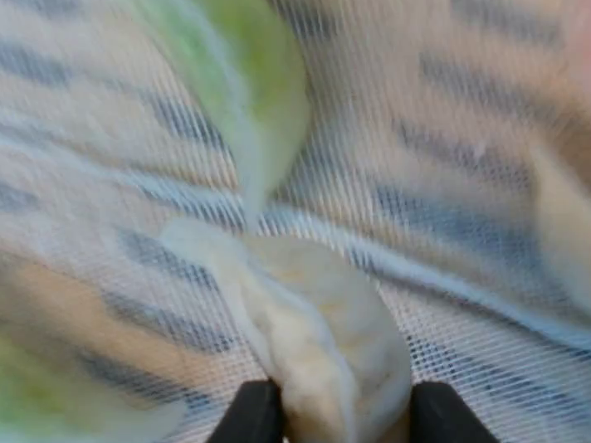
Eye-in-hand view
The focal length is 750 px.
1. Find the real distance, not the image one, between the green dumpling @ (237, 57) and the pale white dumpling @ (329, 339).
6.6cm
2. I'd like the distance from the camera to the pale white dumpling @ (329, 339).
10.9cm
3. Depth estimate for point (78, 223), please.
16.1cm
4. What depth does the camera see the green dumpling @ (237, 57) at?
15.0cm
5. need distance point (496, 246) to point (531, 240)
0.7cm
